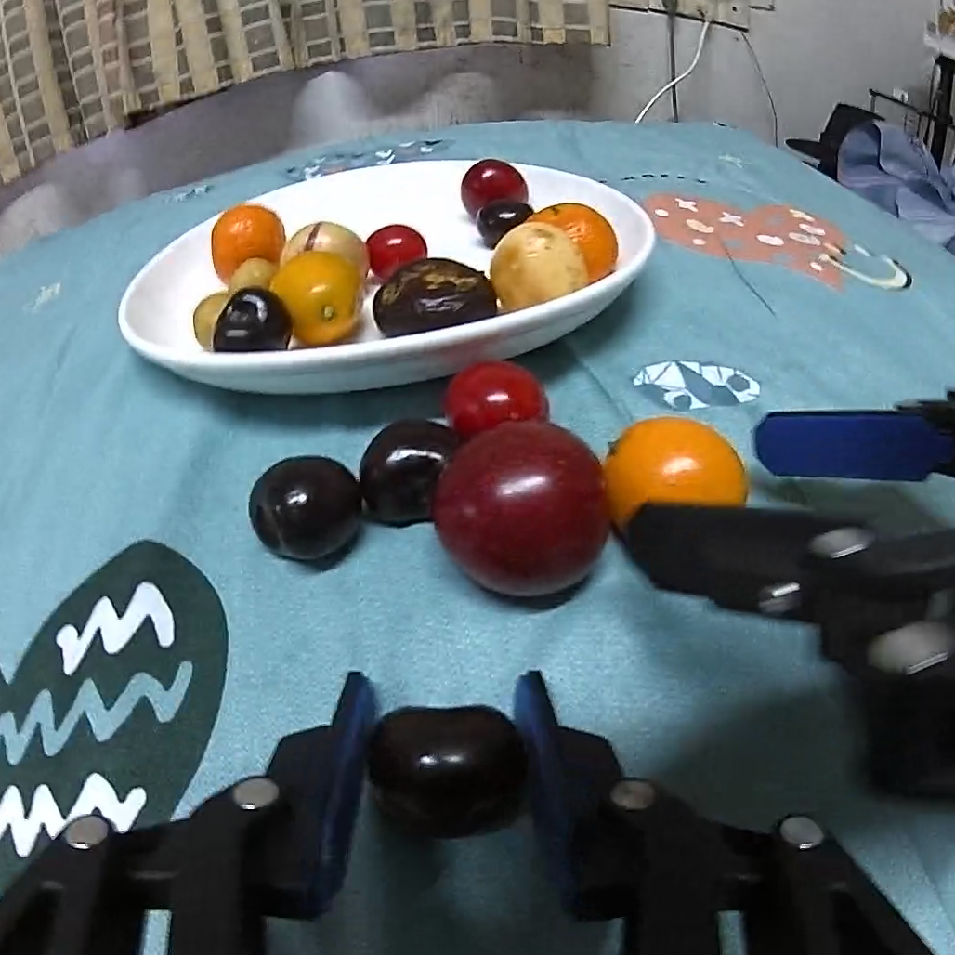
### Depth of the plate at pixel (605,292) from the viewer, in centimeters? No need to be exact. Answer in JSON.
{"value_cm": 18}

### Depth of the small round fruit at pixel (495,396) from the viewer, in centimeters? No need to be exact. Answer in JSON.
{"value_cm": 16}

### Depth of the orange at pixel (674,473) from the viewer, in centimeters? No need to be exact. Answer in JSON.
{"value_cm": 13}

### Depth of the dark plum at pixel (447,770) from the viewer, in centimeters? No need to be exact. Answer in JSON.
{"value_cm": 10}

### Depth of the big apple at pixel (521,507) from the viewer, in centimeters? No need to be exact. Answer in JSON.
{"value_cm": 12}

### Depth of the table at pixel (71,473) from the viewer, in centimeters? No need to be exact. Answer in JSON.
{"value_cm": 19}

